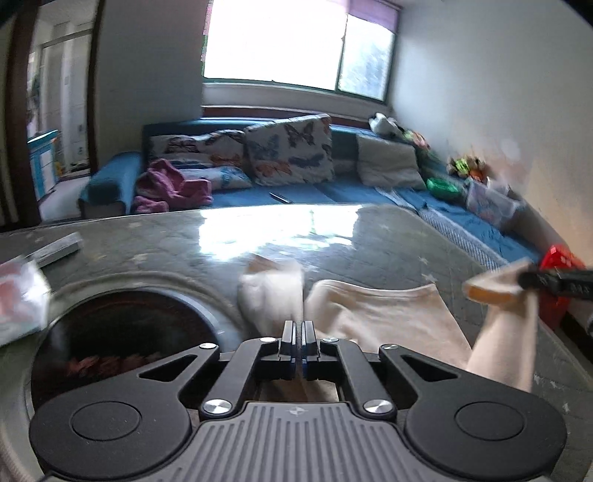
Work out how far the cream garment @ (386, 315) is from the camera's viewpoint. [cm]
approx. 31.2 cm

checking depth order, the point at (339, 94) or the point at (445, 165) nearer the camera?
the point at (445, 165)

From the camera, how far is the point at (524, 228)? [cm]
approx. 158.0 cm

What distance is the point at (290, 80) from the camera at? [cm]
approx. 236.1 cm

Please compare the point at (389, 312) and the point at (158, 405) and say which is nearer to the camera.
the point at (158, 405)

Check whether the distance from the camera to the point at (229, 233) is below 20 cm.
no

